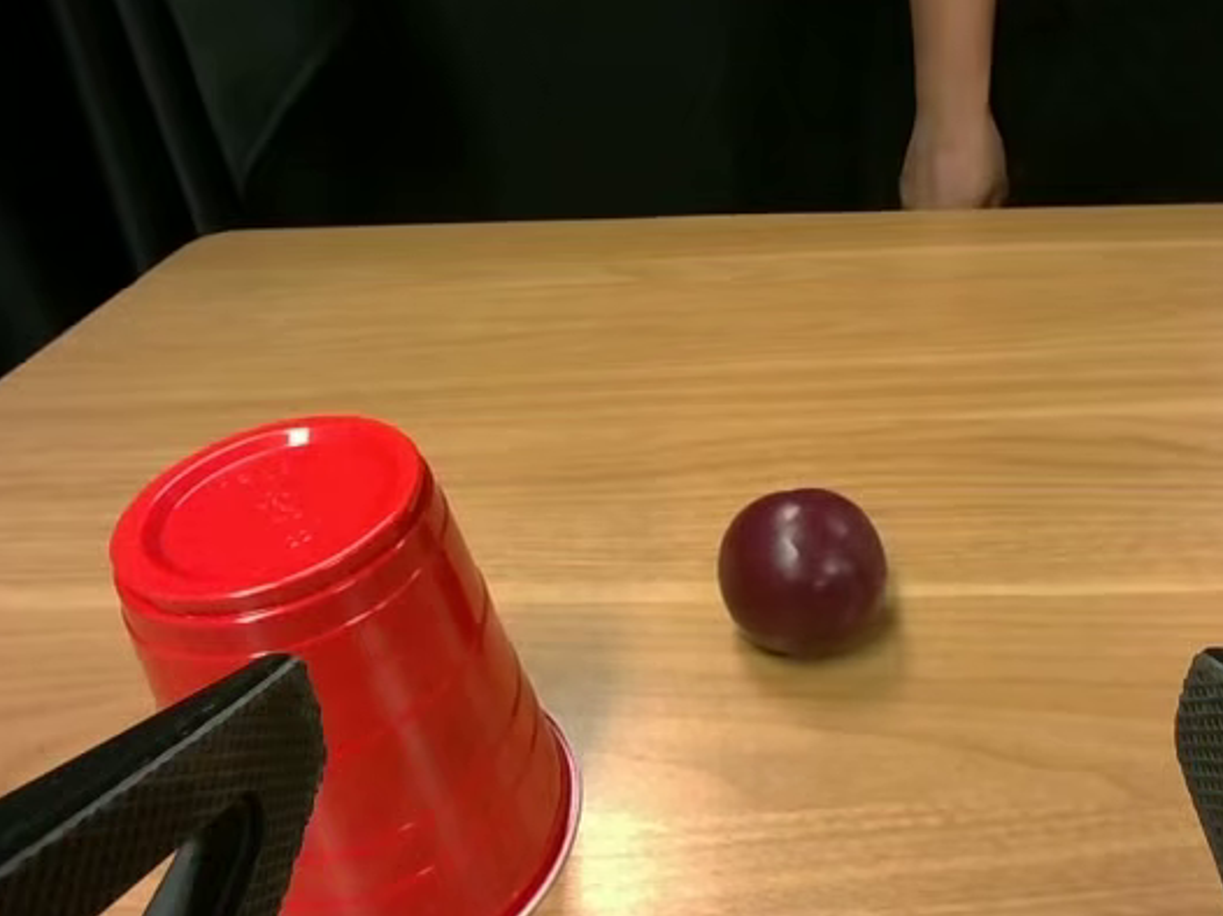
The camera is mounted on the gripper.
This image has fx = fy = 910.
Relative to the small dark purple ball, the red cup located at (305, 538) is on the left in the image.
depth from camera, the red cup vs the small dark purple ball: closer
